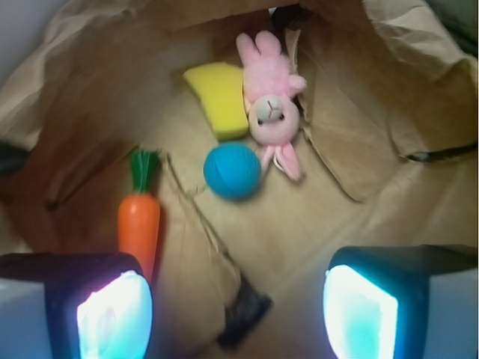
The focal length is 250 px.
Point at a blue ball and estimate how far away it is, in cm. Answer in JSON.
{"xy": [233, 171], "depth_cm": 16.4}
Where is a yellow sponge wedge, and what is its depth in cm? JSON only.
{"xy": [218, 98], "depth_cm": 17.9}
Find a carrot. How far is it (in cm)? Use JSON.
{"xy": [139, 224], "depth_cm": 17.3}
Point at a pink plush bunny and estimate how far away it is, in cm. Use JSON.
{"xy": [272, 111], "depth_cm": 16.3}
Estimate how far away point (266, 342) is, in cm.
18.0
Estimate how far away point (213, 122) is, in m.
0.178
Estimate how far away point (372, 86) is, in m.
0.189
